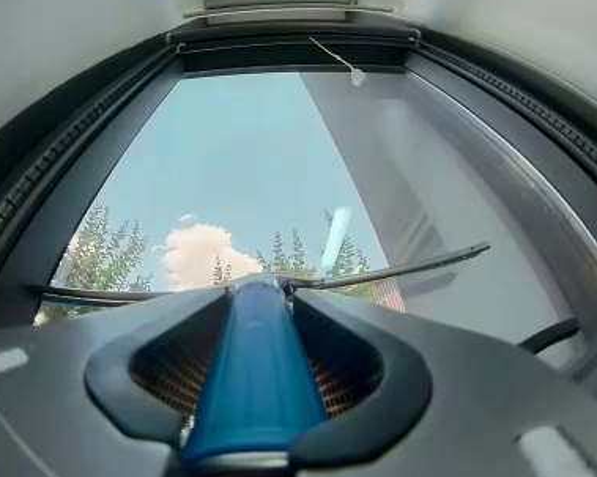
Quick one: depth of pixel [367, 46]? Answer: 486mm.
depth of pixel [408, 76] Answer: 562mm.
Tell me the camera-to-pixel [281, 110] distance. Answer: 430mm.
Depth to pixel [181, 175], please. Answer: 309mm.
